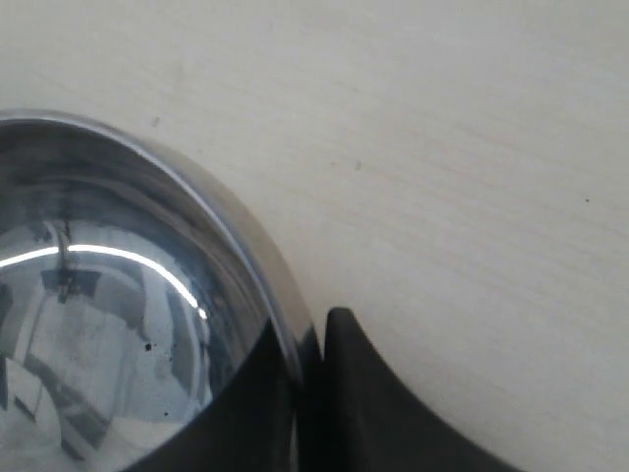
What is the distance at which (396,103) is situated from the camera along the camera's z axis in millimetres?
153

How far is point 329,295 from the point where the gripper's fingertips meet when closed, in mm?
35

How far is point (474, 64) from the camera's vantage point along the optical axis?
147 mm

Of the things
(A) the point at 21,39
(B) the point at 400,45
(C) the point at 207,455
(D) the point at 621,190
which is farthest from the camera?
(A) the point at 21,39

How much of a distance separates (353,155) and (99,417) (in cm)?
11.1

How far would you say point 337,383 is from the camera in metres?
0.08

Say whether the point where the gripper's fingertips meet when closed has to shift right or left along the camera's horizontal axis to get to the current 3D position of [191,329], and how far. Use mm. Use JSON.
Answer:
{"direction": "left", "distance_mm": 36}

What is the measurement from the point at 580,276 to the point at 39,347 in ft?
0.53

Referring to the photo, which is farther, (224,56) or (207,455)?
(224,56)

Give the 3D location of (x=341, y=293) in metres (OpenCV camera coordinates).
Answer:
(0.009, 0.024, 0.153)

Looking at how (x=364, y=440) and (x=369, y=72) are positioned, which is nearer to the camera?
(x=364, y=440)

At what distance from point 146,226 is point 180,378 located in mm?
47

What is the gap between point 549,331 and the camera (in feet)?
0.45

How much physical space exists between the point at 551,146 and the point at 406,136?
4.1cm

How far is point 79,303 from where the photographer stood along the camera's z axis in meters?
0.15

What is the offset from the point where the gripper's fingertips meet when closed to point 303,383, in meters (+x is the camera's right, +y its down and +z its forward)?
(-0.001, 0.001, -0.025)

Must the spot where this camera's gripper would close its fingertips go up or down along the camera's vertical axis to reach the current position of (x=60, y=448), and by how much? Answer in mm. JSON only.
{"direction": "down", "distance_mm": 38}

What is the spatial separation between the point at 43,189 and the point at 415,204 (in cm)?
11.6

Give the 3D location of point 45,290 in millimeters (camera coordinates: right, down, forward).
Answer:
(-84, 23, 153)

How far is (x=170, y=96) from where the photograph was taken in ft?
0.58

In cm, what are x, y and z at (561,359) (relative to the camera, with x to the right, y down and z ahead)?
(6.8, 3.9, 13.4)

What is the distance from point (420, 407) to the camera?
75mm

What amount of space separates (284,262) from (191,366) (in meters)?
0.04

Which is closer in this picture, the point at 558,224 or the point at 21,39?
the point at 558,224

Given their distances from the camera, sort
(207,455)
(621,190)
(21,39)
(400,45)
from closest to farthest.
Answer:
(207,455)
(621,190)
(400,45)
(21,39)

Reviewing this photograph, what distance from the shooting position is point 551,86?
0.14 m

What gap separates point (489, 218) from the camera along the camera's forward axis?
0.14 metres
